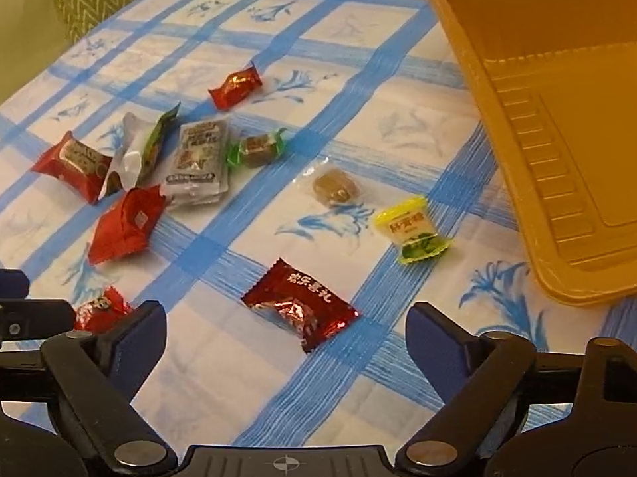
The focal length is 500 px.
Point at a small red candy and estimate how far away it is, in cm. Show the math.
Position in the image: (240, 84)
Opposite edges: (214, 101), (257, 73)
Size in the image = sqrt((257 - 214)**2 + (101 - 73)**2) = 51 px
True size ~ 4.4 cm
Distance = focal length * true size / size in the image = 500 * 4.4 / 51 = 43.1 cm
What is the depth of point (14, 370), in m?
0.075
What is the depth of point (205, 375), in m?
0.244
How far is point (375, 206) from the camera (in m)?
0.296
